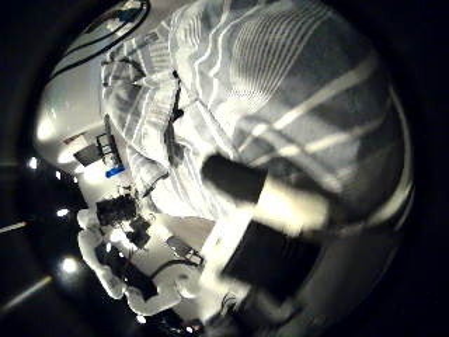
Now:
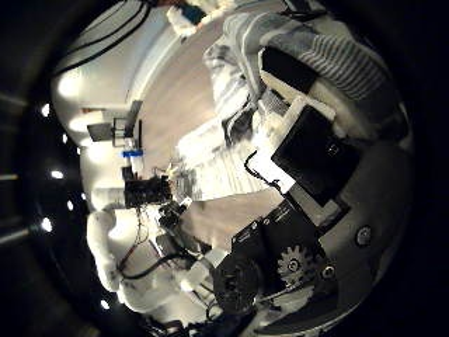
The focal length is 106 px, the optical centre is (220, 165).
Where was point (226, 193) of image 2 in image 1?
[184, 216]
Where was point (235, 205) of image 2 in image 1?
[198, 228]
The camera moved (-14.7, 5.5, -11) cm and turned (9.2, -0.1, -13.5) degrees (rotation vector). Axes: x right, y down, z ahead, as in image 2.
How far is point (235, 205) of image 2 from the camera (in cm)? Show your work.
Match in image 1: (198, 228)
Lens distortion: too large to triangulate
Depth ≈ 33.3 cm
